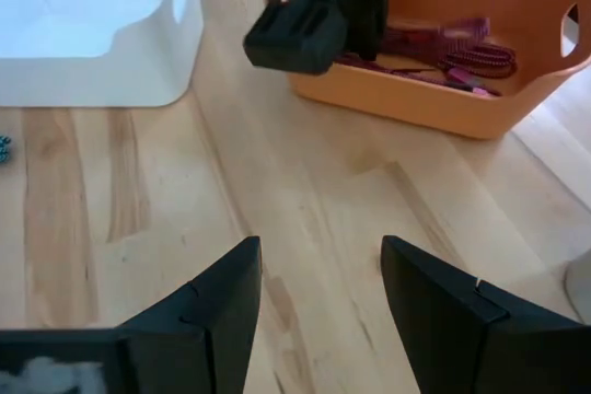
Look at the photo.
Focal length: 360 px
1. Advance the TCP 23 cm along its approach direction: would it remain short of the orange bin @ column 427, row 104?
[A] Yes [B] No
[B] No
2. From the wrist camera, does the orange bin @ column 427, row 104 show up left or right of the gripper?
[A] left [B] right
[B] right
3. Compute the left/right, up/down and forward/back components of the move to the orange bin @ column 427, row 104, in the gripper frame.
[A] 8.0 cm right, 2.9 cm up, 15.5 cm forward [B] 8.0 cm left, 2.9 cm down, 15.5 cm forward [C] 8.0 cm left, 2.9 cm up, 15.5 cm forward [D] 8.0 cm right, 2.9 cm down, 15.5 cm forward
[A] 8.0 cm right, 2.9 cm up, 15.5 cm forward
